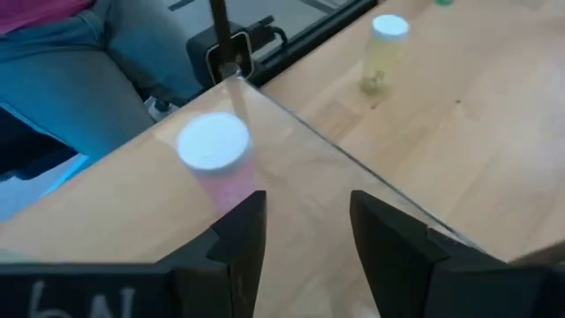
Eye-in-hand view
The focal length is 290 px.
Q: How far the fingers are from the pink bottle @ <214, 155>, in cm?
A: 4.0 centimeters
